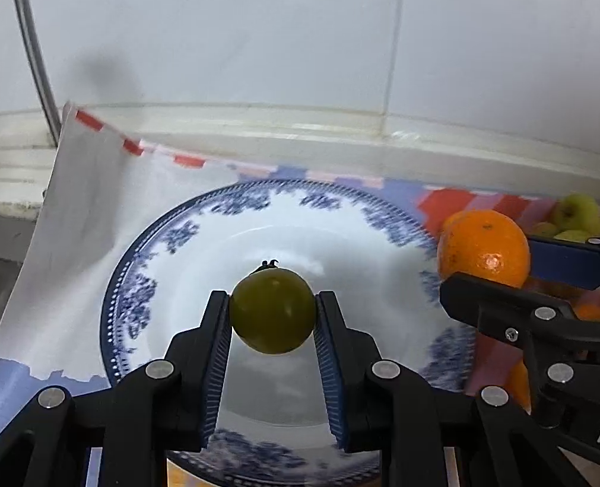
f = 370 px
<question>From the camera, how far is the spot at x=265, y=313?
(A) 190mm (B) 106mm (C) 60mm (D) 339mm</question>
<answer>B</answer>
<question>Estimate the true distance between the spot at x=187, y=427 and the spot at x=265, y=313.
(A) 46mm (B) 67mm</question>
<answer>A</answer>
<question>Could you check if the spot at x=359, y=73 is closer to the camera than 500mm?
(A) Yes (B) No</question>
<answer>A</answer>
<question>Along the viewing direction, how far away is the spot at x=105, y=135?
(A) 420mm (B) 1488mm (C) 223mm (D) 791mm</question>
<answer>C</answer>
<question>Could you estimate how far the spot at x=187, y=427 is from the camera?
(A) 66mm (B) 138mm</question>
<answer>A</answer>
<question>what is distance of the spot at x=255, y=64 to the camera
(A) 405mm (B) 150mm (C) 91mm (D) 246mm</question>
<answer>D</answer>
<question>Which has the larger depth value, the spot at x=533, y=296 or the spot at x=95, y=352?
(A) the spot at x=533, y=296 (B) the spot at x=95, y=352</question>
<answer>B</answer>
